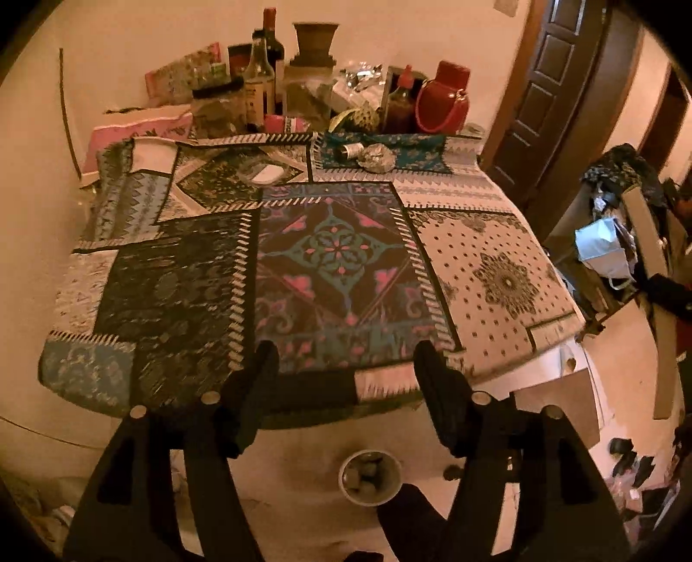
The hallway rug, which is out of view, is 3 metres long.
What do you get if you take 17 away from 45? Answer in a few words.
28
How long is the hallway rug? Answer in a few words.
3 metres
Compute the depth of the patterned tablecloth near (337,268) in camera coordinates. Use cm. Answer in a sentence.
By my estimate, the patterned tablecloth near (337,268) is 28.1 centimetres from the camera.
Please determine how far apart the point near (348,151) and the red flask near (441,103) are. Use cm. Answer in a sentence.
From the point near (348,151) to the red flask near (441,103) it is 20.7 centimetres.
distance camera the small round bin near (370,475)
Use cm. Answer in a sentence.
The distance from the camera to the small round bin near (370,475) comes out to 65.0 centimetres.
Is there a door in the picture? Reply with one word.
Yes
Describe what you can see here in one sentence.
Two dark gripper jaws point toward a table covered with a patchwork-patterned cloth, with bottles and jars along the back, a round container on the floor below and a cluttered area by a dark door on the right.
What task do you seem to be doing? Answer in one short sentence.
I may be tidying the table, though nothing is in my gripper yet.
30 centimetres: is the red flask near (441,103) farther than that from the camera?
yes
